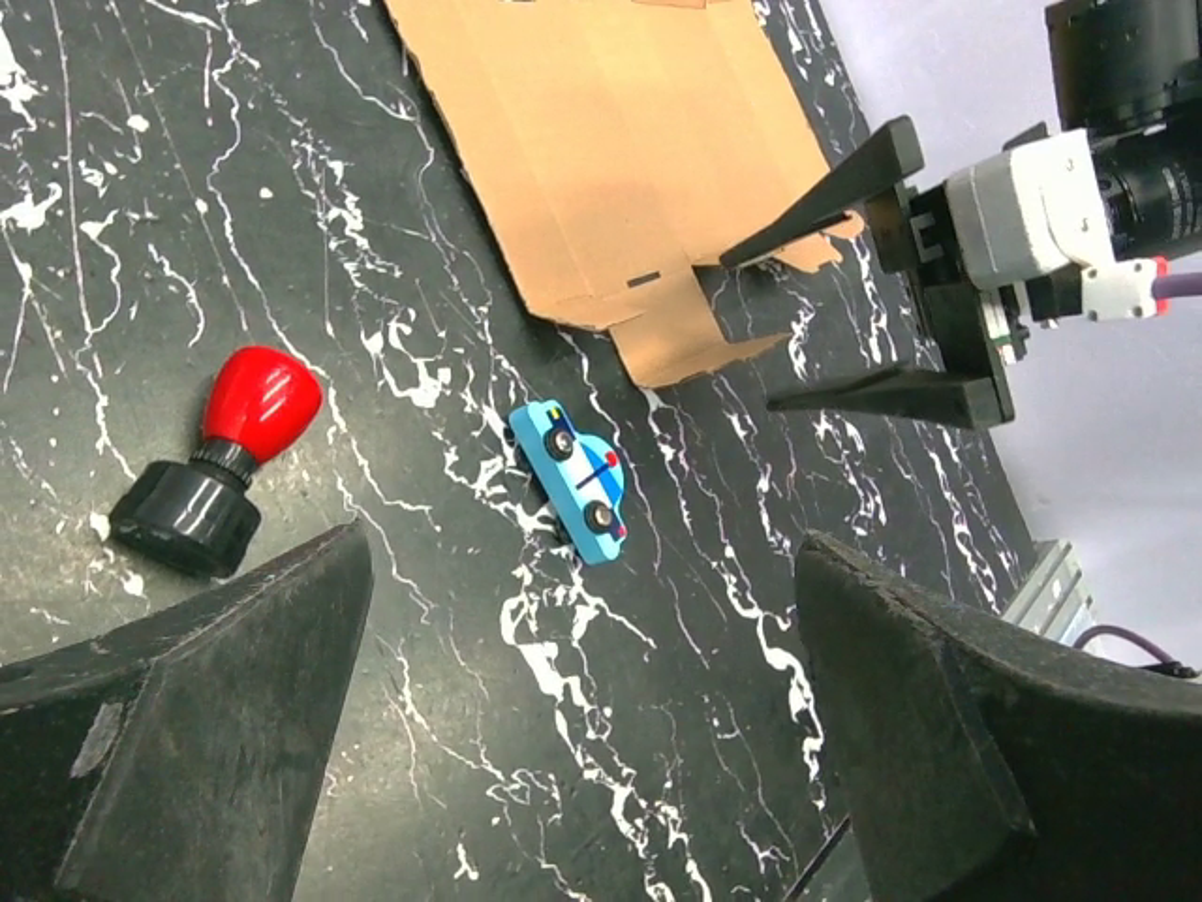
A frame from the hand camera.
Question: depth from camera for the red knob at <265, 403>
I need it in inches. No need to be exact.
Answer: It's roughly 10 in from the lens.

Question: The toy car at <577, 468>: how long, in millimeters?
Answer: Looks like 79 mm.

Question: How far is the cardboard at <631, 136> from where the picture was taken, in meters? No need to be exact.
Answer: The cardboard at <631, 136> sits about 0.45 m away.

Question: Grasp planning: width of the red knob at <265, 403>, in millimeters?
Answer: It measures about 33 mm.

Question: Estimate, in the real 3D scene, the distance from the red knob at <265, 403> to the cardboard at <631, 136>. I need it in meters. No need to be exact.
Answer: My estimate is 0.30 m.

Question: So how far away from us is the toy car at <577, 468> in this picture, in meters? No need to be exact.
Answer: Around 0.34 m.

